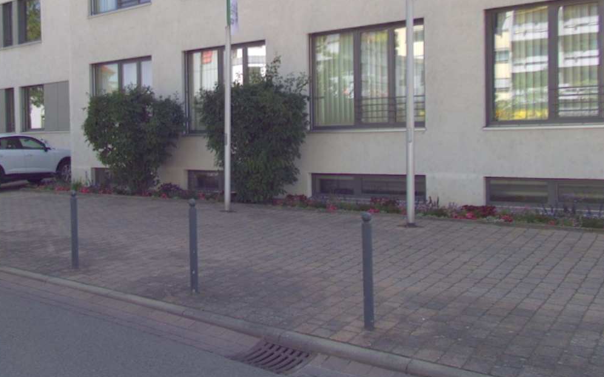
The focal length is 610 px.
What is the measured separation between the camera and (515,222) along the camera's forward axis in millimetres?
9599

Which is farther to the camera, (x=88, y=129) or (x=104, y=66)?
(x=104, y=66)

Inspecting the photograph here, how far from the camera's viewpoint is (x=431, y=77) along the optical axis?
11.3 meters

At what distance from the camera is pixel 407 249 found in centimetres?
796

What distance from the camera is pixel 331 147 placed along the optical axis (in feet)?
40.5

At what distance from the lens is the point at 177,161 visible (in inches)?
562

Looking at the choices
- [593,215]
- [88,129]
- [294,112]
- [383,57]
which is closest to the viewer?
[593,215]

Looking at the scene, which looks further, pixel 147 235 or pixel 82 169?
pixel 82 169

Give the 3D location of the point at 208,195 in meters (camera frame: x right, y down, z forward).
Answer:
(-2.11, 0.17, 13.57)

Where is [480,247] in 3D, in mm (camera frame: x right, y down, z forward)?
(2118, 687, 8010)

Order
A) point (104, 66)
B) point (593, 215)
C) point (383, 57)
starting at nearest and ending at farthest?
point (593, 215) → point (383, 57) → point (104, 66)

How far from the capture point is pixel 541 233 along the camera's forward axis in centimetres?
889

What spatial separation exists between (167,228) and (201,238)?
4.01 ft

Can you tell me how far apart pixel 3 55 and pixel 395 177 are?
669 inches

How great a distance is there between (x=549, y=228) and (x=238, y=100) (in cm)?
526

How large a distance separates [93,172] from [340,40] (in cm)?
768

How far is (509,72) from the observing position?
11246 millimetres

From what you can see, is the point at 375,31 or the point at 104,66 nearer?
the point at 375,31

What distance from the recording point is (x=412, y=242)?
340 inches

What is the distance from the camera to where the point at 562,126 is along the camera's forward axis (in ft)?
34.2

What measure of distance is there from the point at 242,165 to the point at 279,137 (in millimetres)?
912

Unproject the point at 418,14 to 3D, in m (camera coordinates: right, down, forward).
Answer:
(2.05, -3.08, 11.32)

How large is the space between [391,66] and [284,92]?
2.05m
